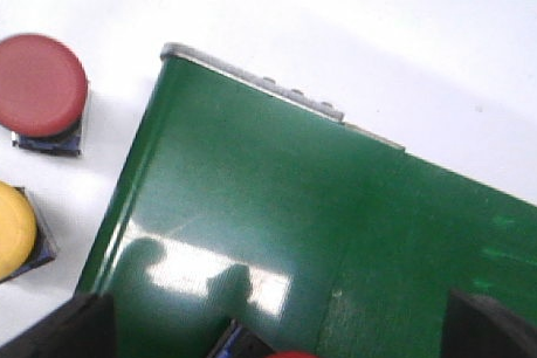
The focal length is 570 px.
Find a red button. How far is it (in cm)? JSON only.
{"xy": [31, 77], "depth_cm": 21.7}
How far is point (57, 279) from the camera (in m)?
0.28
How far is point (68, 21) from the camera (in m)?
0.29
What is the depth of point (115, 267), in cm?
22.5
